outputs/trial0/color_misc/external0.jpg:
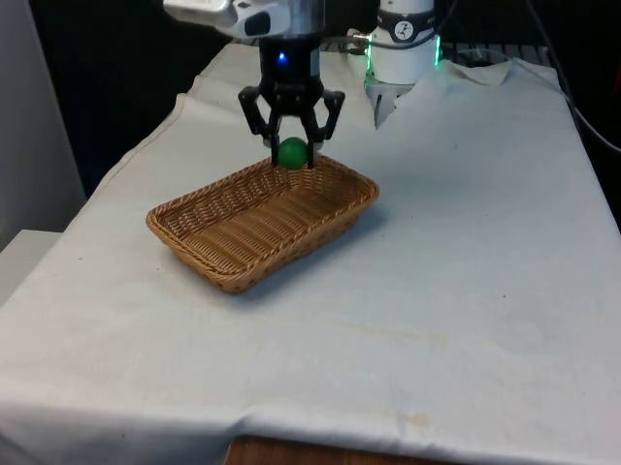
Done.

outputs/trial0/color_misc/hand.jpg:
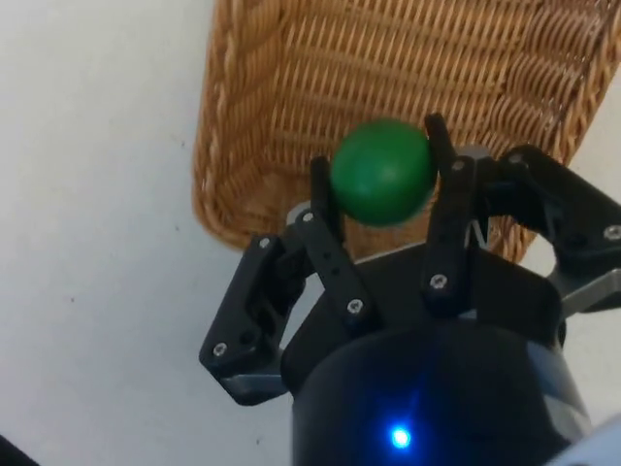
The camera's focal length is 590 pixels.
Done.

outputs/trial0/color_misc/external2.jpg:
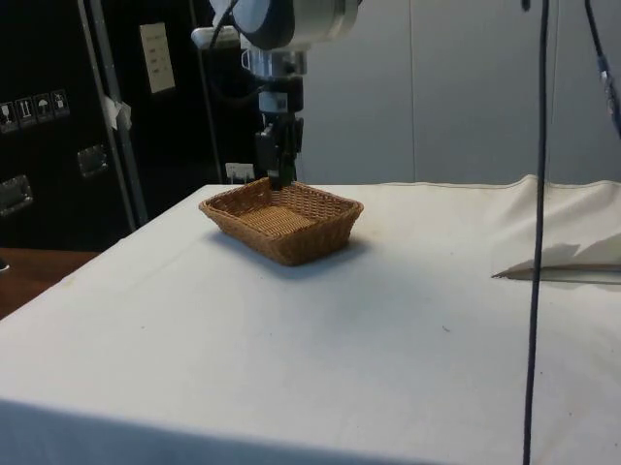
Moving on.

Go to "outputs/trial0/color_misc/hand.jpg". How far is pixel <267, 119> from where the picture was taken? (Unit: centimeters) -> 34.8 centimetres.
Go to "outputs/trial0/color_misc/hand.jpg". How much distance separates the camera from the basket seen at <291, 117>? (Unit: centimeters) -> 34.6 centimetres.
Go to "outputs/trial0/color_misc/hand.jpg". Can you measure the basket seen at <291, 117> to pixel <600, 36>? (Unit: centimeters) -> 16.3 centimetres.
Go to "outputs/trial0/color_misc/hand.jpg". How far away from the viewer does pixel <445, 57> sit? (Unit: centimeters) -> 32.3 centimetres.
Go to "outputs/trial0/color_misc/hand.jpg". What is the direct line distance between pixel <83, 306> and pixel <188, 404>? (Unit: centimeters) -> 13.6 centimetres.
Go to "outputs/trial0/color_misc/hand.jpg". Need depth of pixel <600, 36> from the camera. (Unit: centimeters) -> 27.1 centimetres.
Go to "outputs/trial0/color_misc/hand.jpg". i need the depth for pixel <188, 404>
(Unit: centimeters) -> 53.1 centimetres.
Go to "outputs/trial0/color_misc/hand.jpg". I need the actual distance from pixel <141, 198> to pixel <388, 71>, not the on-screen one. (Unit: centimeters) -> 18.4 centimetres.
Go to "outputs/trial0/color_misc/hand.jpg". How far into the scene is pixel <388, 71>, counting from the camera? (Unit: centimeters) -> 32.8 centimetres.
